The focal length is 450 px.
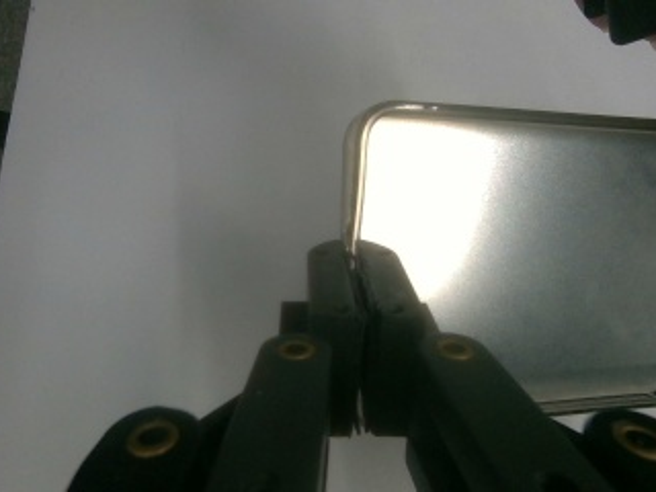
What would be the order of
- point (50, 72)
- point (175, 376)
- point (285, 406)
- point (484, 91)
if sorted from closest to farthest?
point (285, 406), point (175, 376), point (50, 72), point (484, 91)

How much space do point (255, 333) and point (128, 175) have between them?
81 mm

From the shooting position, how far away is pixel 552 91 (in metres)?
0.31

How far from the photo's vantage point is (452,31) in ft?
0.96

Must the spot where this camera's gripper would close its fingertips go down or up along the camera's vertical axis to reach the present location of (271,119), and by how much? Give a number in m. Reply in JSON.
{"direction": "up", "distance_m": 0.067}

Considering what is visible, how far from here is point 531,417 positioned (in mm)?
56

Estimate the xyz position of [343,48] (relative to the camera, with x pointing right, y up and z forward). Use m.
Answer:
(0.008, 0.111, 0.250)

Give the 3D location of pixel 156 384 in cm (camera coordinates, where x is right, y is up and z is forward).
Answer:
(-5.9, -4.8, 15.1)

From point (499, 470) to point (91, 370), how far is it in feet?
0.46

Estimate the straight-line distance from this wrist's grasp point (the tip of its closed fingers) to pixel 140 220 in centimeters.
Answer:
9.7

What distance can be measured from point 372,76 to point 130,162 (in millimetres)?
141

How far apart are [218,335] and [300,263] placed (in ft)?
0.15

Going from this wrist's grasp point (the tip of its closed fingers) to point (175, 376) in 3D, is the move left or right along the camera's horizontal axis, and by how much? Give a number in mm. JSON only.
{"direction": "left", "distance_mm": 57}

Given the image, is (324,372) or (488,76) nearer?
(324,372)

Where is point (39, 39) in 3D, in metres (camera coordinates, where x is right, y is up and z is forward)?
(-0.123, 0.088, 0.183)

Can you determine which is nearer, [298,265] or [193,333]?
[193,333]

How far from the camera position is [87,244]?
6.28 inches

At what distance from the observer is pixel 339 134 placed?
0.22 metres

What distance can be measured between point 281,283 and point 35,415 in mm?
95

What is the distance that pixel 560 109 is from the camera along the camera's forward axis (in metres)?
0.31

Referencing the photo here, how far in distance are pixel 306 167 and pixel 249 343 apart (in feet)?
0.29

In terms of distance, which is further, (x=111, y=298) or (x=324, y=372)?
(x=111, y=298)

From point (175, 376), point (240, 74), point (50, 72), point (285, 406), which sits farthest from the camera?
point (240, 74)

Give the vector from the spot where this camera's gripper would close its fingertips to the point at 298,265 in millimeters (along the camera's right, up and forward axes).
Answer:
(-16, -2, 76)

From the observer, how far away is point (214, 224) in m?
0.18

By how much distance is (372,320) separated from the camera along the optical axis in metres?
0.08

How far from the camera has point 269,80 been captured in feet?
0.72
